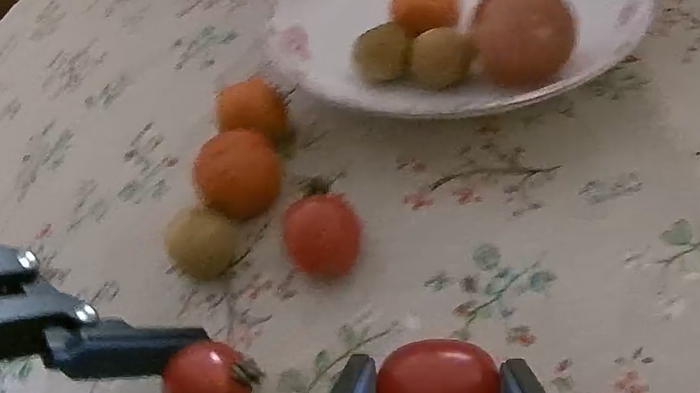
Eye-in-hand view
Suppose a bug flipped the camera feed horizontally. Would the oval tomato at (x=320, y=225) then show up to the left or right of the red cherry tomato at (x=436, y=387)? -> Right
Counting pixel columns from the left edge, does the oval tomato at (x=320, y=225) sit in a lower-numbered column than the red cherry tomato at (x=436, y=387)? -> Yes
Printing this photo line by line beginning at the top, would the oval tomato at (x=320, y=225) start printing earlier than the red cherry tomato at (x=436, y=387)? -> Yes
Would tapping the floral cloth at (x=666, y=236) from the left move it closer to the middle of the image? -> No
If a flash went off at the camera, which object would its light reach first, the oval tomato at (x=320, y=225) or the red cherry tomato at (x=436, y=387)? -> The red cherry tomato
